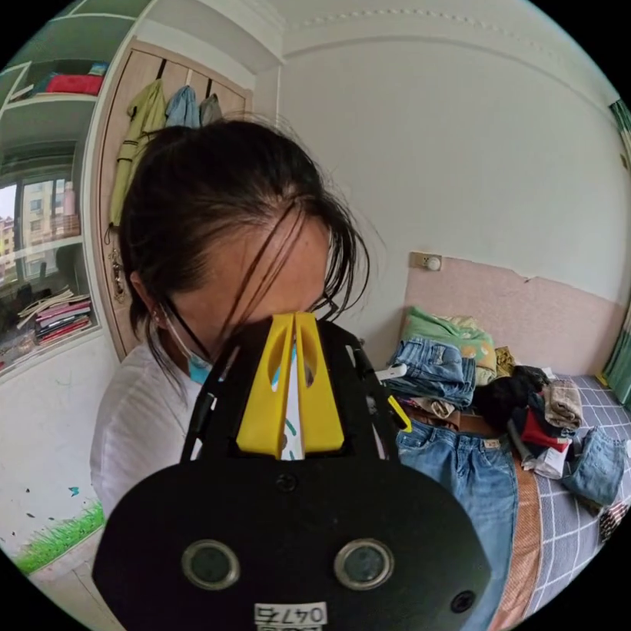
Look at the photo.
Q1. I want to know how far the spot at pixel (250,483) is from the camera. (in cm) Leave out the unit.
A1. 4.2

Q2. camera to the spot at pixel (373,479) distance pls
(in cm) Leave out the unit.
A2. 4.5

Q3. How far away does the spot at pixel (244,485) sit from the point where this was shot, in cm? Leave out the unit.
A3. 4.2

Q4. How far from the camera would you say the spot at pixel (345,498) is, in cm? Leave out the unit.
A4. 4.1

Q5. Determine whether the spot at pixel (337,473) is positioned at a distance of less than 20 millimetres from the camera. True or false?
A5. False

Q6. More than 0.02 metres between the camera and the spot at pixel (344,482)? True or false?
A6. True

